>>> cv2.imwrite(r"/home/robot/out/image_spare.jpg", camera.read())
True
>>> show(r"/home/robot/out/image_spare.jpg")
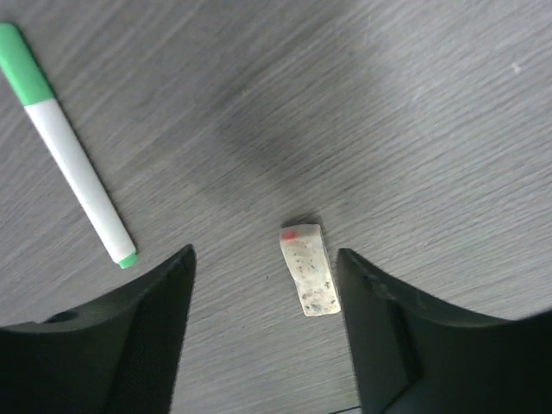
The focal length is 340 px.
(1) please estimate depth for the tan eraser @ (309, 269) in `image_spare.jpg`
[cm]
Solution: 17.2 cm.
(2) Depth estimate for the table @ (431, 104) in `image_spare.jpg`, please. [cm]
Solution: 13.4 cm.
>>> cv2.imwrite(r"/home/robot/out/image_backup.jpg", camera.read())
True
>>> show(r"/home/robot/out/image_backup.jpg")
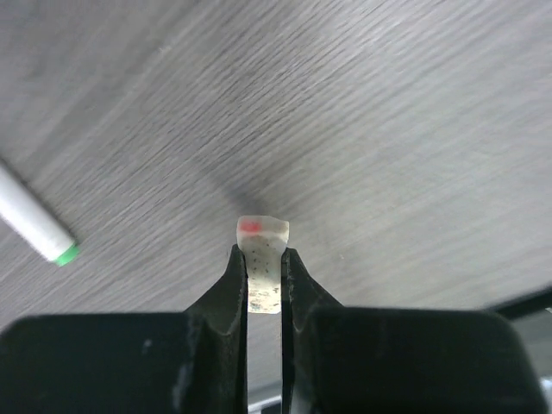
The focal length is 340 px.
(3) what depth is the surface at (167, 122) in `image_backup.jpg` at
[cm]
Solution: 12.8 cm.
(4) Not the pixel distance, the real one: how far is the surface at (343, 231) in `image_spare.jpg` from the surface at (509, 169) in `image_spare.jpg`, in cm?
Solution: 7.7 cm.
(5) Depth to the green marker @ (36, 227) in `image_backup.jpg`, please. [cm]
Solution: 15.1 cm.
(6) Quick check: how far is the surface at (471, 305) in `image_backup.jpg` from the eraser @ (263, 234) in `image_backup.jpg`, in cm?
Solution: 16.1 cm.
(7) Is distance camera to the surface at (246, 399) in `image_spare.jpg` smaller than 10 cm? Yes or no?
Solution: No.
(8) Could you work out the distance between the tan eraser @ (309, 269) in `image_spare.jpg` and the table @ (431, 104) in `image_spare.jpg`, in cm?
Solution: 9.3 cm.
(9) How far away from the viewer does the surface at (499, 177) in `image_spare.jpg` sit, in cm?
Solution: 14.6 cm.
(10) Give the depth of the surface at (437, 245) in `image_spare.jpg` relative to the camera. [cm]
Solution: 16.8 cm.
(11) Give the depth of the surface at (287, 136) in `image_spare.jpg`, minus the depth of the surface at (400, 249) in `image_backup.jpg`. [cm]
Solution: -2.9 cm.
